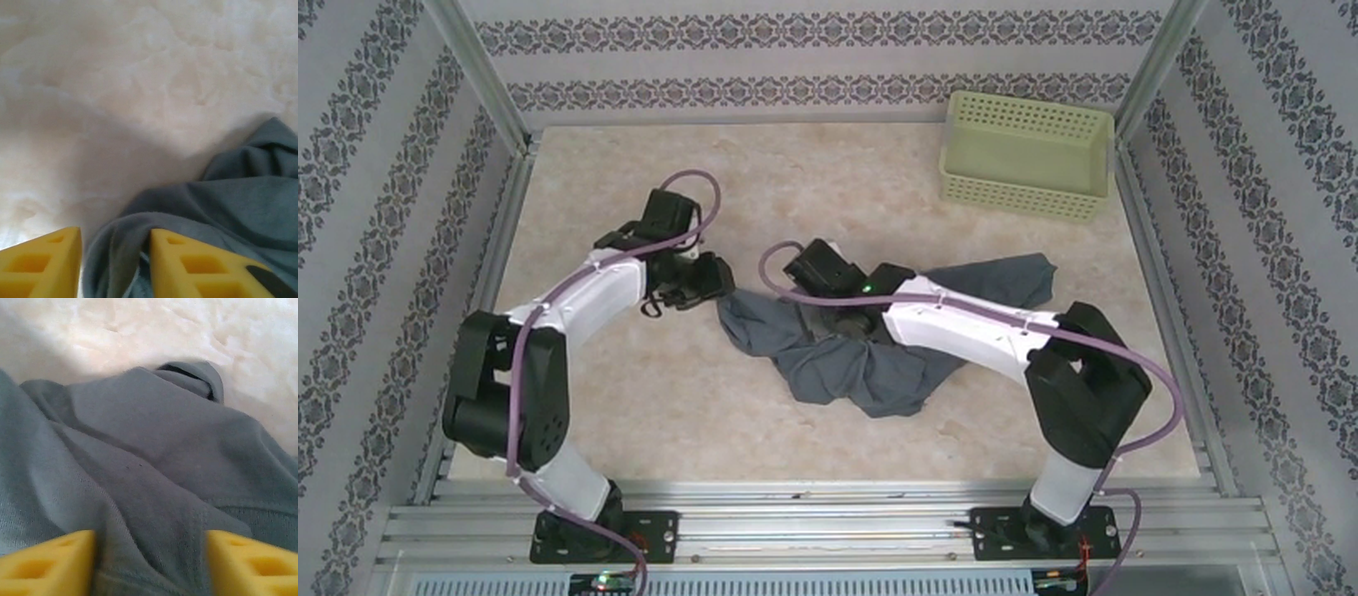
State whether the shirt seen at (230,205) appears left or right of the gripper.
Right.
